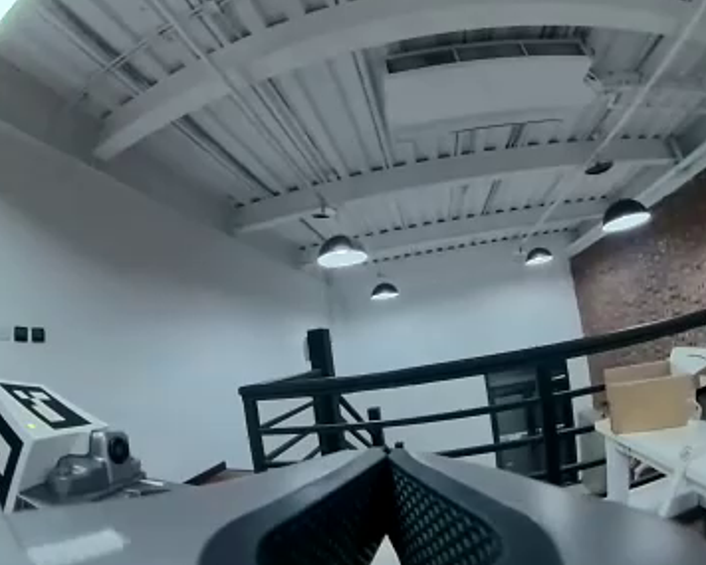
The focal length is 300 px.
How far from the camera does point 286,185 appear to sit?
348.1 centimetres

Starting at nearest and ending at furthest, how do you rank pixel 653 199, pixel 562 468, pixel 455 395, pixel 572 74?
1. pixel 562 468
2. pixel 572 74
3. pixel 653 199
4. pixel 455 395

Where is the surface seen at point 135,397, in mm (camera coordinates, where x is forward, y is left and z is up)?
(2088, 1779, -890)

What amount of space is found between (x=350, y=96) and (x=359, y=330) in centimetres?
485.3

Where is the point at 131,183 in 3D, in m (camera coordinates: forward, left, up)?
(2.326, 1.952, 0.882)

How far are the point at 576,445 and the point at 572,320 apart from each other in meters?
3.123

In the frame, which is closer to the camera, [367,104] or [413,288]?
[367,104]

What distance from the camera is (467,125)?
2144 millimetres

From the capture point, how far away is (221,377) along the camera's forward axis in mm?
3121

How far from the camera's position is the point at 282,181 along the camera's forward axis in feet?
11.111

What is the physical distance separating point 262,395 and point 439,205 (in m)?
3.825

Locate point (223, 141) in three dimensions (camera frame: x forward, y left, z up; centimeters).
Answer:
(259.0, 121.2, 129.8)

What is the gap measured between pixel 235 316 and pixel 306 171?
1882 millimetres

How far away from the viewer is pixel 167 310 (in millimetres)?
2609

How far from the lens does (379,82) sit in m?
2.116

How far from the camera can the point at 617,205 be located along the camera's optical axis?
230.6cm

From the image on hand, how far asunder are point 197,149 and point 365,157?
166.6 centimetres

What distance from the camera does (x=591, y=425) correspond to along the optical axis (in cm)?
100.3

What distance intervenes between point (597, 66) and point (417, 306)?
5.111 metres

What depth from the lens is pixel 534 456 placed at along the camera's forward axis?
17.937 ft

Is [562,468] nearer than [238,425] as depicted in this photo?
Yes

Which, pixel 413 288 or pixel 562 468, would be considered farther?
pixel 413 288

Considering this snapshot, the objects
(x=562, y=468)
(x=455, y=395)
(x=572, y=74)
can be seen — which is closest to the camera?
(x=562, y=468)
